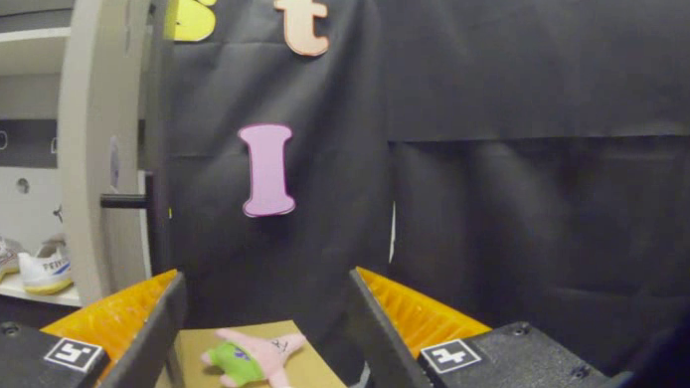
Range to the plush toy @ column 254, row 361?
0.601 meters.

Can you tell if pixel column 308, row 156 is closer to the camera than pixel column 50, row 346? True or false?
False.

depth from camera for pixel column 333, row 182
1.046 meters.

